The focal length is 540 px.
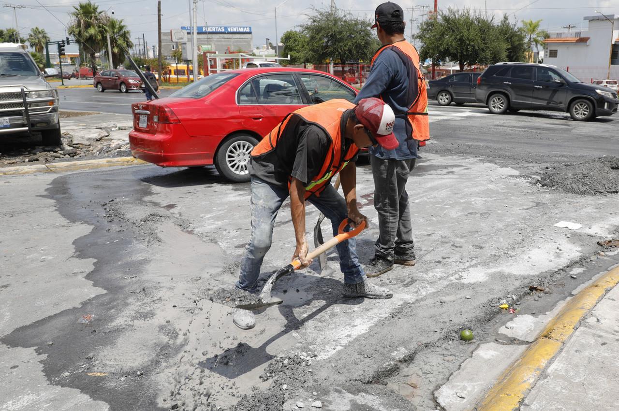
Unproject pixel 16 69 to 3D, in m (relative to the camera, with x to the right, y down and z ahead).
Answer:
(-6.15, -2.86, 11.28)

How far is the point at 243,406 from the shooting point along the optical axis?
9.02ft

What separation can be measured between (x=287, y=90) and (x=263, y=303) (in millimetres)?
5303

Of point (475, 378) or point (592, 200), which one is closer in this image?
point (475, 378)

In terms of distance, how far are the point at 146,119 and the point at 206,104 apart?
963 mm

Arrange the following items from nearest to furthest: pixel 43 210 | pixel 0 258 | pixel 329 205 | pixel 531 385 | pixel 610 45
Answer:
pixel 531 385
pixel 329 205
pixel 0 258
pixel 43 210
pixel 610 45

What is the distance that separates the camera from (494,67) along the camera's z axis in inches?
711

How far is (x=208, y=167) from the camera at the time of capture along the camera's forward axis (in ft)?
29.7

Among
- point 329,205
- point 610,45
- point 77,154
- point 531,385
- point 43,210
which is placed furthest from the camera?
point 610,45

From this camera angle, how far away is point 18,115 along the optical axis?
10.3 m

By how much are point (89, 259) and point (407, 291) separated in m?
2.86

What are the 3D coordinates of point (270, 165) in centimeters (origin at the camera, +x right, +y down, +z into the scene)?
(-25, -25, 338)

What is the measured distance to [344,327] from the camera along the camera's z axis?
360 centimetres

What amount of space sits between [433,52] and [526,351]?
34685 millimetres

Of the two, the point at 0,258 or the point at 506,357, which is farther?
the point at 0,258

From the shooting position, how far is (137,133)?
7.91 meters

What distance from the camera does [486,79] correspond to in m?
18.0

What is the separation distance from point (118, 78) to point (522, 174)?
103ft

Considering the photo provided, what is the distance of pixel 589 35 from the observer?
50.6m

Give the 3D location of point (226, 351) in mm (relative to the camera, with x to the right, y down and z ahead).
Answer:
(-513, 900, 3301)

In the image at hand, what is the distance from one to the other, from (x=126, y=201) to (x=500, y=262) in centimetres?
460

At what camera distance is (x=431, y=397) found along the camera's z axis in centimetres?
290

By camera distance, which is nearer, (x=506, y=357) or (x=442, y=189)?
(x=506, y=357)
